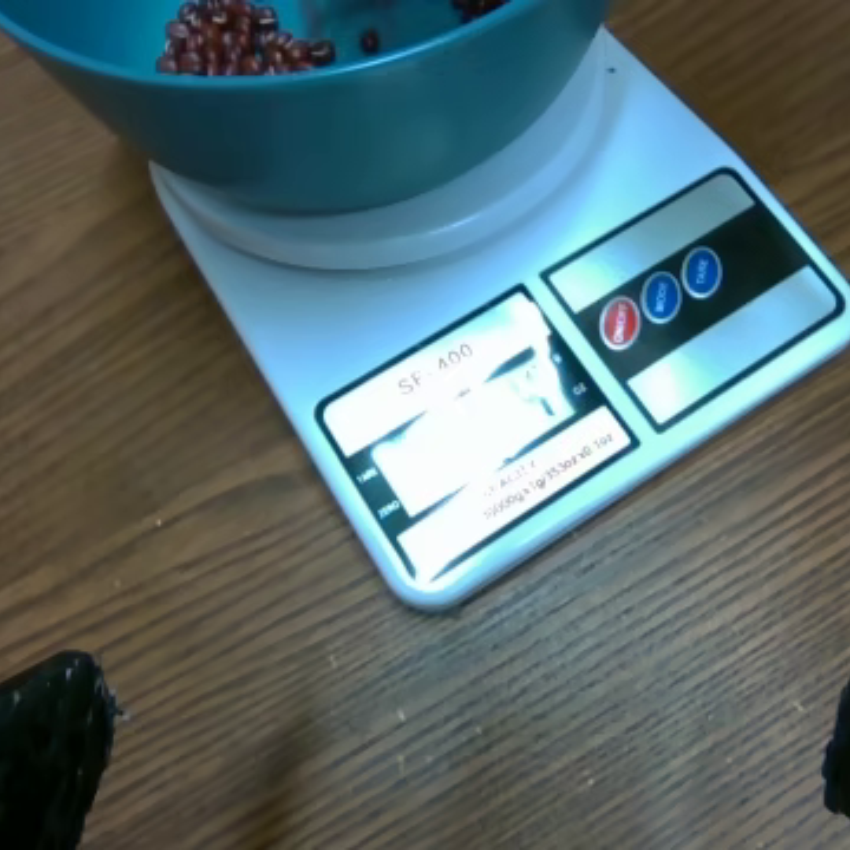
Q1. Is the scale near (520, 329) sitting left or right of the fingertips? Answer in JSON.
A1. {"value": "right"}

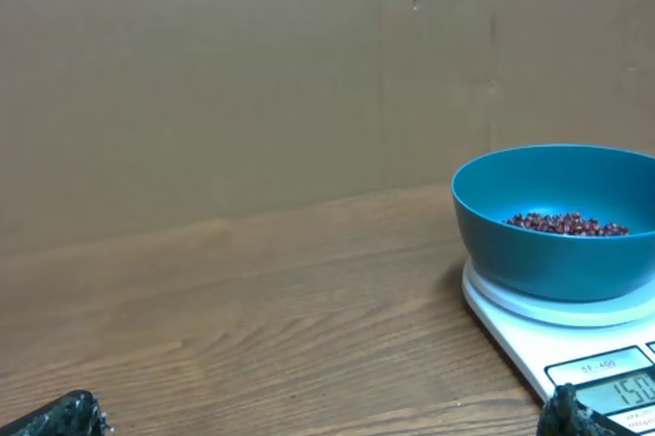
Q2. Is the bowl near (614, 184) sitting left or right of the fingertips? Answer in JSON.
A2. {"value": "right"}

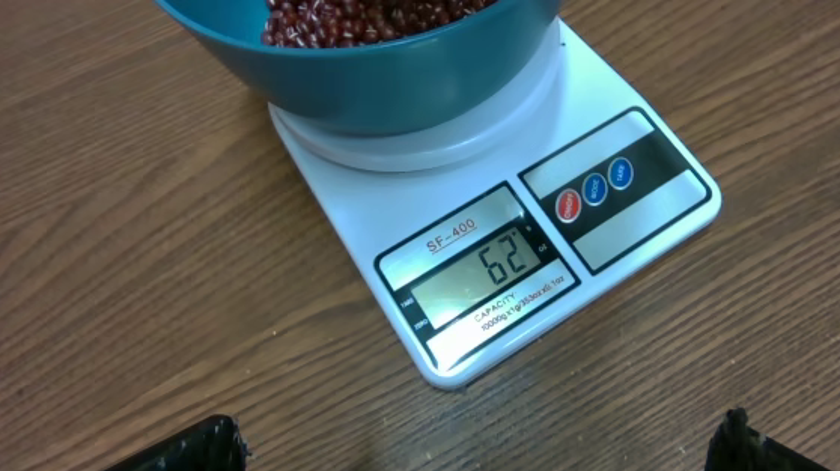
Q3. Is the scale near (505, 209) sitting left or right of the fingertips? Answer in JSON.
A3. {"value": "right"}

